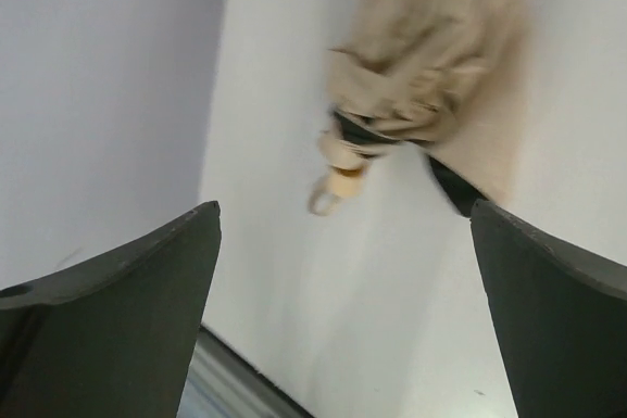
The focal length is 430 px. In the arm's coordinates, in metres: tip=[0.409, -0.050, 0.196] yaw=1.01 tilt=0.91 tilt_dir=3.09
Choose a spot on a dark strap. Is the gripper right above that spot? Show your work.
Dark strap: pixel (456, 188)
Going straight down, the gripper lands at: (459, 167)
Error right in the picture ≈ -0.009 m
Error up in the picture ≈ -0.018 m
Picture right, in the arm's axes = (cos(yaw), sin(yaw)) = (cos(1.01), sin(1.01)) = (0.532, 0.847)
Picture up, in the arm's axes = (-sin(yaw), cos(yaw)) = (-0.847, 0.532)
Move = error right × picture right + error up × picture up = -0.009 × (0.532, 0.847) + (-0.018) × (-0.847, 0.532) = (0.010, -0.017) m
New position = tip + move = (0.409, -0.050) + (0.010, -0.017) = (0.419, -0.067) m
Distance to move = √(0.010² + (-0.017)²) = 0.01972 m
Lined up (within 0.02 m)? 0.01972 < 0.02, so yes
